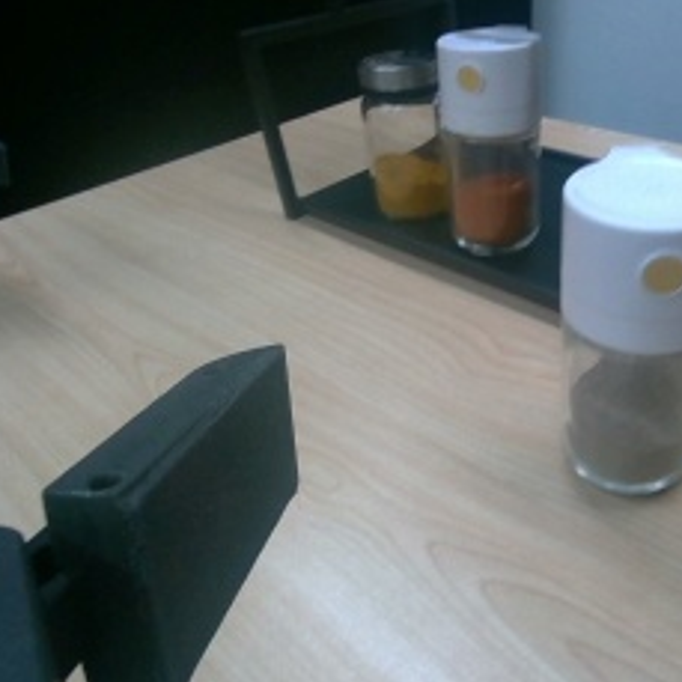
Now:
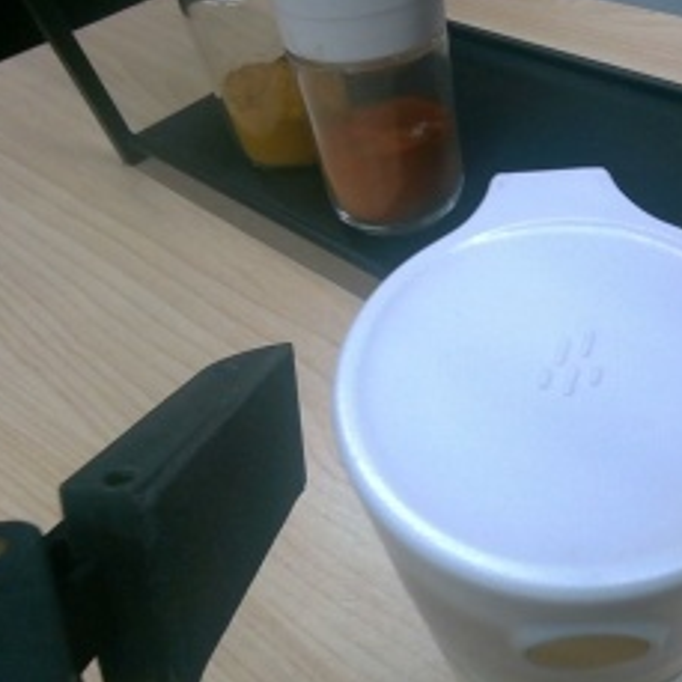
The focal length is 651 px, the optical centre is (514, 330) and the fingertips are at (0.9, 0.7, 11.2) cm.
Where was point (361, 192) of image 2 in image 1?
[477, 221]
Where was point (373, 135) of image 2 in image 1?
[490, 184]
